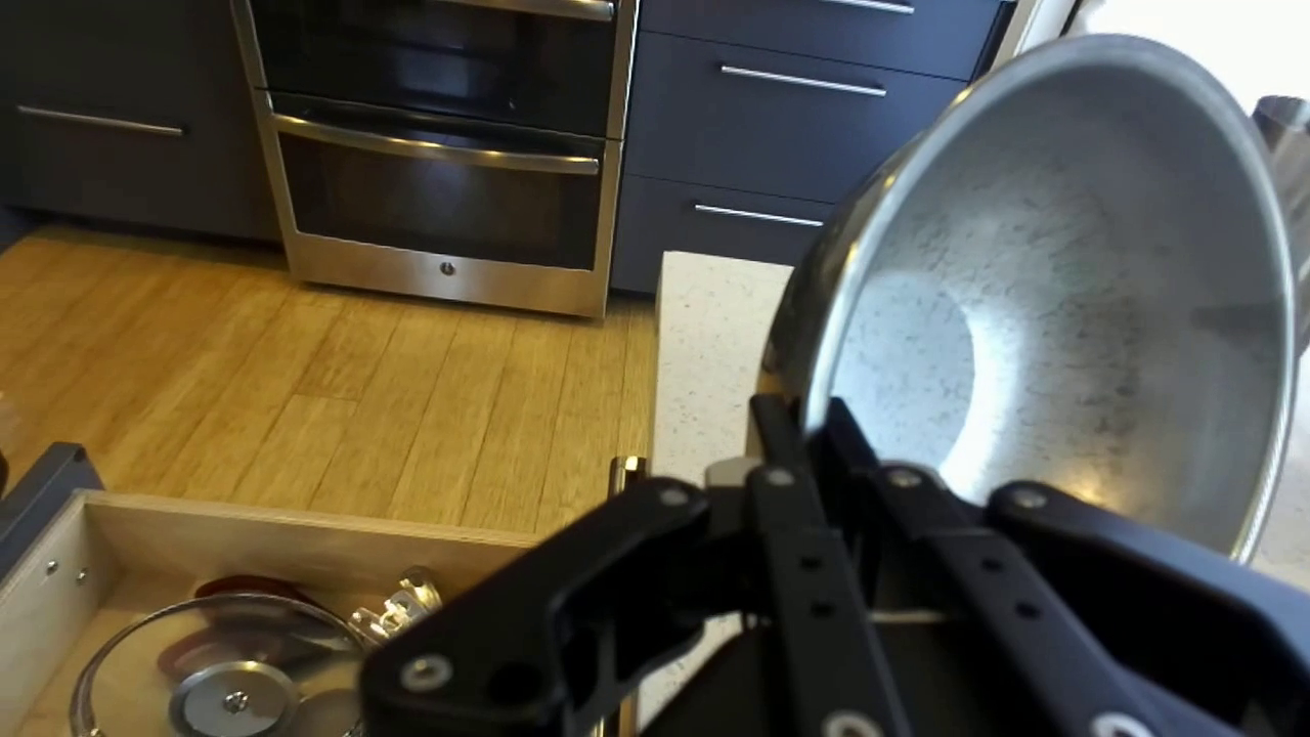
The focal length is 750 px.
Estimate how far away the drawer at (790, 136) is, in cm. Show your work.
Real size: about 29.0 cm
Opposite edges: (781, 196), (803, 56)
Size in pixels = sqrt((803 - 781)^2 + (196 - 56)^2) = 142 px
Distance = focal length * real size / size in pixels = 750 * 29.0 / 142 = 153.2 cm
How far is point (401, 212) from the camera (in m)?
1.696
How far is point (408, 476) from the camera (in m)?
1.427
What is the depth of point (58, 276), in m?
1.728
